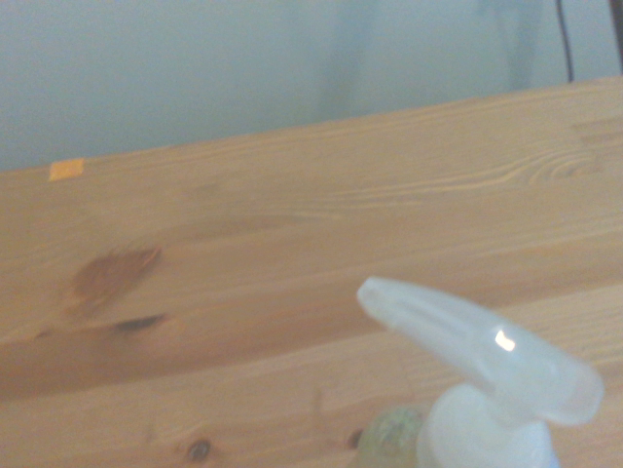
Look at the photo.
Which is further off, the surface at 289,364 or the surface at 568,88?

The surface at 568,88.

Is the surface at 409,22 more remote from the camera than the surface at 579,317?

Yes.

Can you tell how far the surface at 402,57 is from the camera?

743 millimetres.

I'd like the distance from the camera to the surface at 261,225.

353 millimetres.

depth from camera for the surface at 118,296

326 millimetres.

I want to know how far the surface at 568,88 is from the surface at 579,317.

190 millimetres.

